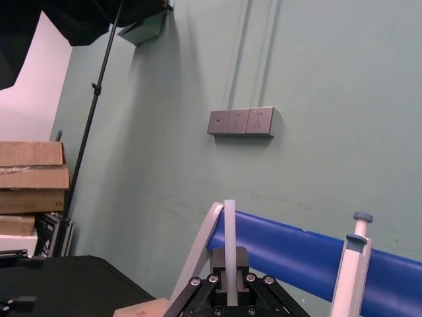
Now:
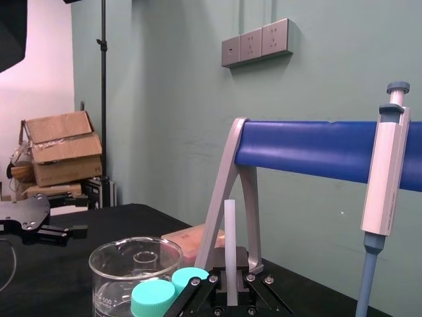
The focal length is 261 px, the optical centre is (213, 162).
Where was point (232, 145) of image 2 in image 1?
[207, 229]
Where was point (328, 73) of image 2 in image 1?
[302, 162]
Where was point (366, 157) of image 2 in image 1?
[331, 275]
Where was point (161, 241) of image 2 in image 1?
out of view
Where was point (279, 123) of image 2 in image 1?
[256, 219]
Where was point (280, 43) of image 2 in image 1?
[264, 127]
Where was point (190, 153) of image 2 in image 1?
[160, 208]
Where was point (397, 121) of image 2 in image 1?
[360, 251]
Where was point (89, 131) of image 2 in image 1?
[60, 163]
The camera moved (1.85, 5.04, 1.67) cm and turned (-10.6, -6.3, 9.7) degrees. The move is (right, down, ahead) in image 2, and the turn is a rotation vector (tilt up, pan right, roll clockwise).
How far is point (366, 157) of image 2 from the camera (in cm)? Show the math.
Match in image 1: (331, 275)
Lens distortion: small
Corrected for the turn = (331, 275) rotated by (10.6, 6.3, -9.7) degrees = (374, 203)
Shift in y = 203 - 157 = 46 px
Pixels from centre = 203 - 162 = 41 px
Depth = (focal length * move down - pixels from centre * move ahead) / shift = (261 * 5.04 - 41 * 1.67) / 46 = (1315.44 - 68.47) / 46 = 1246.97 / 46 = 27.1 cm
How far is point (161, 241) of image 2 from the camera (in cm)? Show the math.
Match in image 1: out of view, so can't triangulate
Depth ~ 30.6 cm
